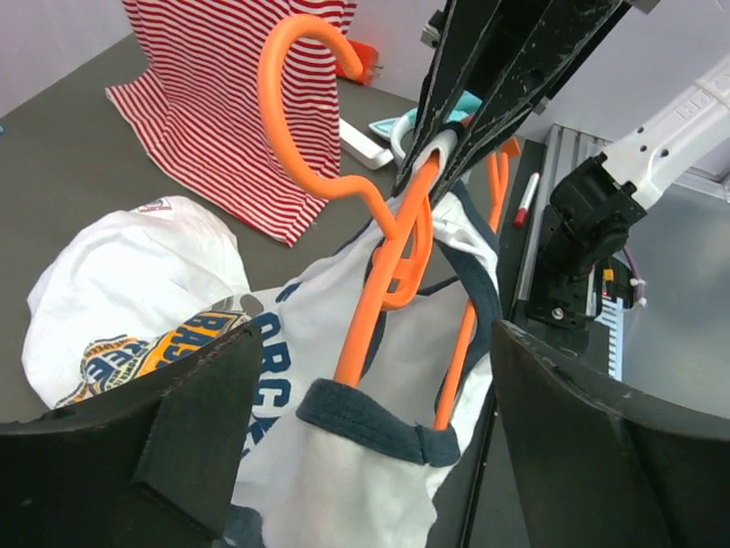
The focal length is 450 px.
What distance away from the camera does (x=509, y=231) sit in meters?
0.617

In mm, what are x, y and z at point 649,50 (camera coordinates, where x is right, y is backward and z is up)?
(404, -638, 324)

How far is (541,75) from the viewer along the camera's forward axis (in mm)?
187

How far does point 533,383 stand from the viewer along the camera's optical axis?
0.343 feet

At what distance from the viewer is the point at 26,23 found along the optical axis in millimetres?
607

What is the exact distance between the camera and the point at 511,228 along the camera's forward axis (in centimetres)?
62.1

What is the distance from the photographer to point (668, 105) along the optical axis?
427 millimetres

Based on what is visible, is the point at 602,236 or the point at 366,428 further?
the point at 602,236

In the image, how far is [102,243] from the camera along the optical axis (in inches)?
16.71

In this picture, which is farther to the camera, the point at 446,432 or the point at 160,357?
the point at 160,357

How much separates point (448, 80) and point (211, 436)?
0.566 ft

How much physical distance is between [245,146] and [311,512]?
551 millimetres

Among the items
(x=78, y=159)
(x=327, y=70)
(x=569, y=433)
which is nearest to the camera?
(x=569, y=433)

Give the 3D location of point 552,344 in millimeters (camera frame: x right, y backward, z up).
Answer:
(207, -505, -79)

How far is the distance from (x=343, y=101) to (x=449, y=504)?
24.00 inches

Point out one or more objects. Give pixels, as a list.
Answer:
- hanger (272,103)

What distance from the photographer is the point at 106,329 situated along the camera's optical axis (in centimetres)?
42.2

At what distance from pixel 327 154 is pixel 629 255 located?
0.422m
